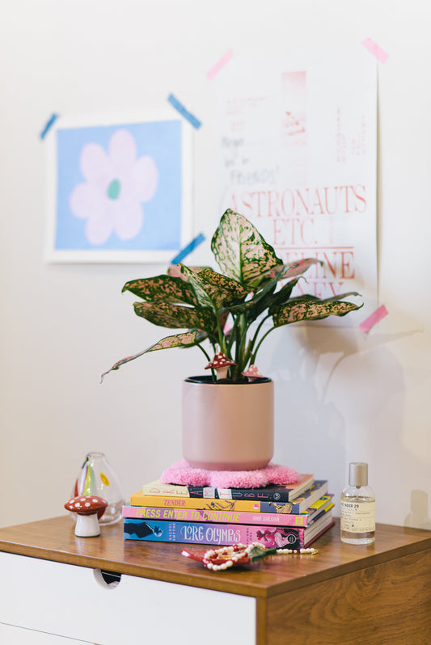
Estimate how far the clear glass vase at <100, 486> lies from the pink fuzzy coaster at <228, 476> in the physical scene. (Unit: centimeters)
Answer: 22.6 centimeters
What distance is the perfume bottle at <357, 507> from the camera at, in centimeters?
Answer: 155.8 centimeters
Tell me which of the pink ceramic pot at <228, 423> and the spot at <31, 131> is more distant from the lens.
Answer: the spot at <31, 131>
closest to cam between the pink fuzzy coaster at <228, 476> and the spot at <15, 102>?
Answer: the pink fuzzy coaster at <228, 476>
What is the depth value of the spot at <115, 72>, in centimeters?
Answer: 194.3 centimeters
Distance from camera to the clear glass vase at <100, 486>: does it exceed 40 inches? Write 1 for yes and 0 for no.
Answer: 1
